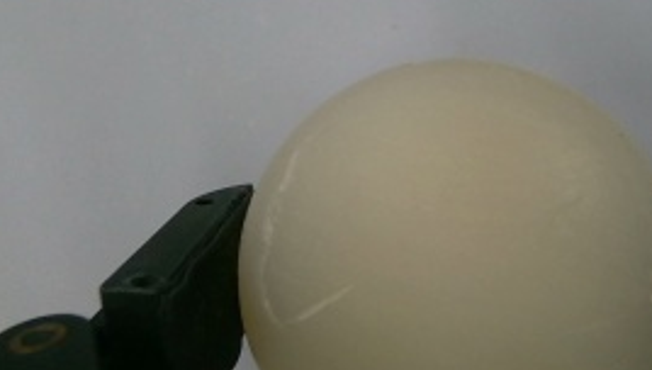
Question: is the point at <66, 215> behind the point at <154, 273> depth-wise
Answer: yep

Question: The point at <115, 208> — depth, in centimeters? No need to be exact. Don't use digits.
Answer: twelve centimetres

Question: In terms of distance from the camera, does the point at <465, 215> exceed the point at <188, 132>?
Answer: nope

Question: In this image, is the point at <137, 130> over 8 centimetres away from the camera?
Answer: yep

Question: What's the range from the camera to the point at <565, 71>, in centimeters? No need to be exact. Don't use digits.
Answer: eleven centimetres

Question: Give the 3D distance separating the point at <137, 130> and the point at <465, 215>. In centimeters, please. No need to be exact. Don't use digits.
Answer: nine centimetres

